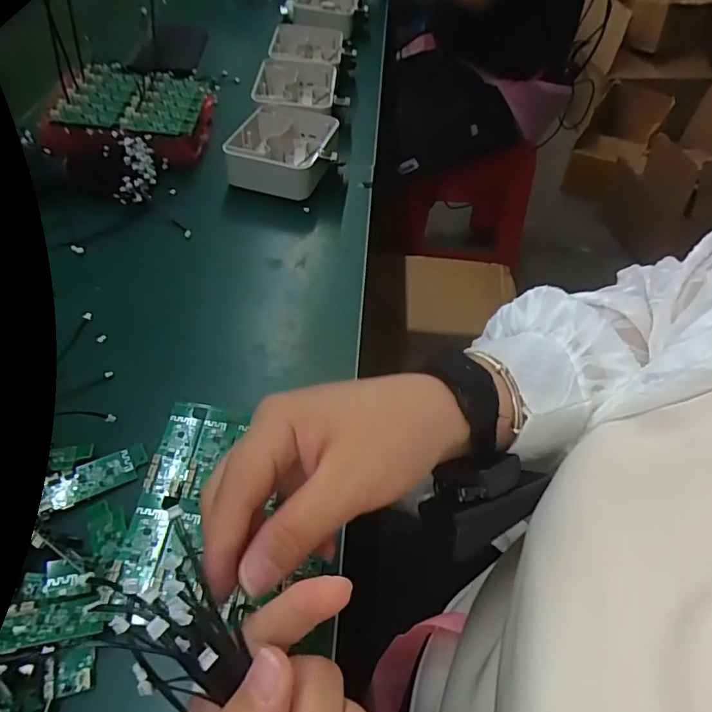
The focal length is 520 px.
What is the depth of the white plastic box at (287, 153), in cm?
58.6
